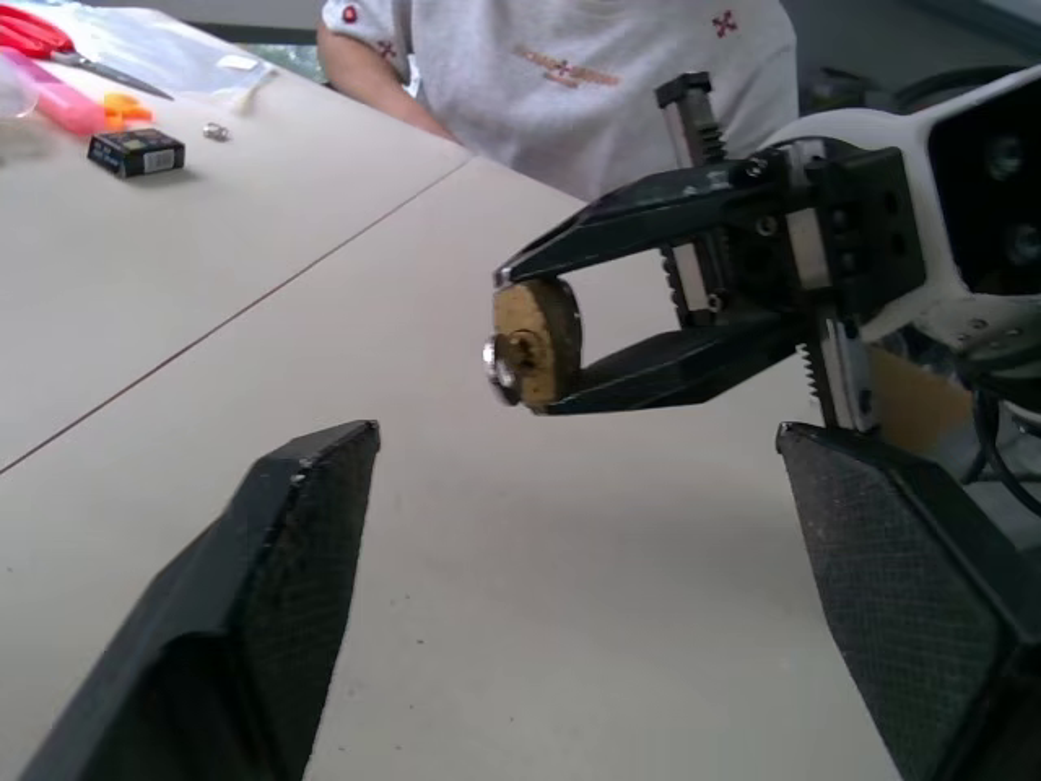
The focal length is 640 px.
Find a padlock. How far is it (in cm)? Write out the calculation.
Pixel: (539, 339)
Opposite edges: (533, 280), (533, 412)
Size in the image = 412 - 280 = 132 px
Real size: about 2.7 cm
Distance = focal length * real size / size in the image = 640 * 2.7 / 132 = 13.1 cm
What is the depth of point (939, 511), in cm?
6.7
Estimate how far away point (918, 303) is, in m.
0.141
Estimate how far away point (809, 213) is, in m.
0.135
